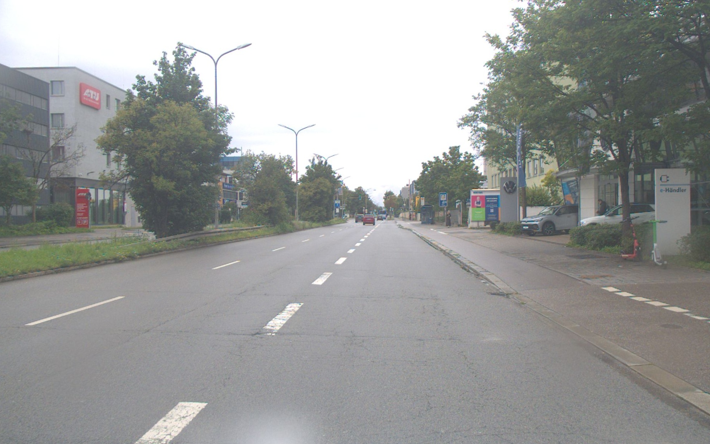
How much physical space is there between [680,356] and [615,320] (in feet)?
8.43

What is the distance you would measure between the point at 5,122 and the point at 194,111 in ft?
76.8

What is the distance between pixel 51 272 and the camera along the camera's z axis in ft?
49.8

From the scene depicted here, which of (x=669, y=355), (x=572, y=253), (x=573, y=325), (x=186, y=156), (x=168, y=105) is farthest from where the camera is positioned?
(x=186, y=156)

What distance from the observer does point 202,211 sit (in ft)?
93.8

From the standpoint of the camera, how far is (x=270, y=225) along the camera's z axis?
4643cm

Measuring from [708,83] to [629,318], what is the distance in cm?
978

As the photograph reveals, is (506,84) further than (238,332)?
Yes

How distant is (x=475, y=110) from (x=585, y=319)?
3306 cm

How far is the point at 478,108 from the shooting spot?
4131cm

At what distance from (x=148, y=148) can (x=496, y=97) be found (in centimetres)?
2266

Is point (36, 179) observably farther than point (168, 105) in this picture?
Yes

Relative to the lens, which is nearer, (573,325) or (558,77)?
(573,325)

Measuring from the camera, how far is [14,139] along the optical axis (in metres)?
40.9

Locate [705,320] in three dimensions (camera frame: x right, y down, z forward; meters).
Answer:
(4.99, 1.33, 8.81)

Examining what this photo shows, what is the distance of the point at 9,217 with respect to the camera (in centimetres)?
4398

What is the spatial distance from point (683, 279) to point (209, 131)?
2062 cm

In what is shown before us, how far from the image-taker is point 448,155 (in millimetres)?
75402

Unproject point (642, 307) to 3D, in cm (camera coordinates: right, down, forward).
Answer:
(477, 135, 1028)

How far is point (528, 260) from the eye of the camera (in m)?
20.0

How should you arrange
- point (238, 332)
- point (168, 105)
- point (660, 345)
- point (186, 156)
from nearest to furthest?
1. point (660, 345)
2. point (238, 332)
3. point (168, 105)
4. point (186, 156)

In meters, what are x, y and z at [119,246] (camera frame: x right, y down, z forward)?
(-7.42, 0.74, 19.81)

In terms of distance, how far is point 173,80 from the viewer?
27.6 meters
